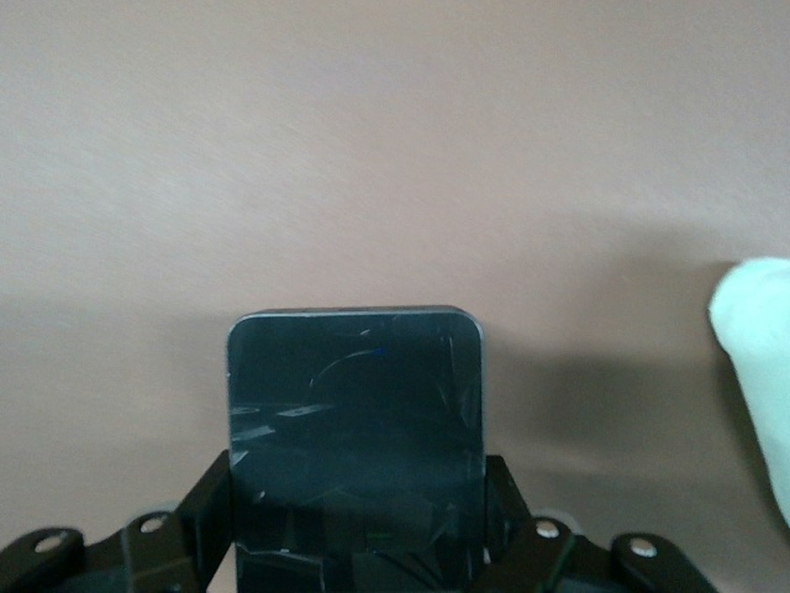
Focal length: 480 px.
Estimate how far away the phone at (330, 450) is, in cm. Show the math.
Real size ≈ 7.2 cm
Edges: (231, 453), (482, 447)
Apparent size = √((482 − 231)² + (453 − 447)²) = 251 px
Distance from the camera = focal length × real size / apparent size = 480 × 7.2 / 251 = 13.8 cm
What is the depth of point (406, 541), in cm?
13.6
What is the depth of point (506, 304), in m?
0.172
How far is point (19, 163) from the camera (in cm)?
16.5
